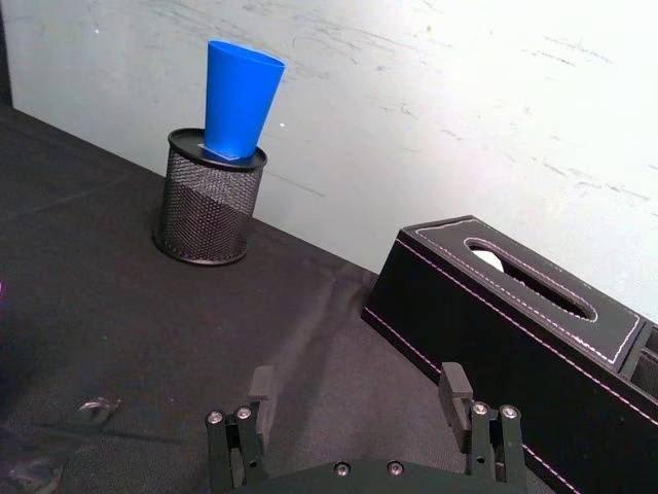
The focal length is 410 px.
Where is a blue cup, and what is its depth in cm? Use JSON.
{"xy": [243, 76], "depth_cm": 30.6}
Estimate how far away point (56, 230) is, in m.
0.338
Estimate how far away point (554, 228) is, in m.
0.599
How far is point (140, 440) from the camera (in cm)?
21.2
